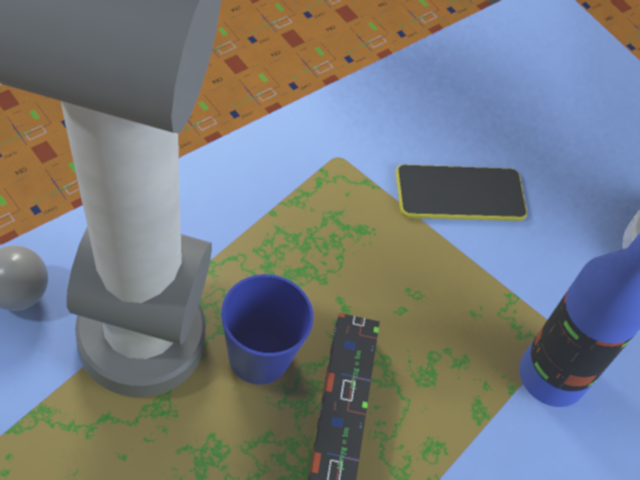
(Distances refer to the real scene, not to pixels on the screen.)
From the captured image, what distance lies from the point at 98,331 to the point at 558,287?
51.7 cm

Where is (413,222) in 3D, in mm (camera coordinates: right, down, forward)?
(108, -20, 1222)

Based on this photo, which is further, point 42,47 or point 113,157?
point 113,157

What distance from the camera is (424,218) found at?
4.021ft

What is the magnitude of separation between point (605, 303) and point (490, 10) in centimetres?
59.9

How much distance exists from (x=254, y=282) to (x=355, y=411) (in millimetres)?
162

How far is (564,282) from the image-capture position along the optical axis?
1208mm

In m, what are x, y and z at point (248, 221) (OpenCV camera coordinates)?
(-0.081, -0.021, 1.191)

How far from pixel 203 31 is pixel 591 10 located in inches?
93.79

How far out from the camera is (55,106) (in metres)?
2.401

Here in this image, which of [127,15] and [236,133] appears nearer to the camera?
[127,15]

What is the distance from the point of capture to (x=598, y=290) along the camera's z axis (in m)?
0.961

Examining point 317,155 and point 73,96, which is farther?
point 317,155

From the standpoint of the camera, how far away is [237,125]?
2.446m

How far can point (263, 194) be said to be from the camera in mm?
1214

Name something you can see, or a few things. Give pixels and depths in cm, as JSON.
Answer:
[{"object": "phone", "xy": [460, 193], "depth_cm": 124.4}]

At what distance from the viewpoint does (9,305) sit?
1.053m

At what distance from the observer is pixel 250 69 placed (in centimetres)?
254.3
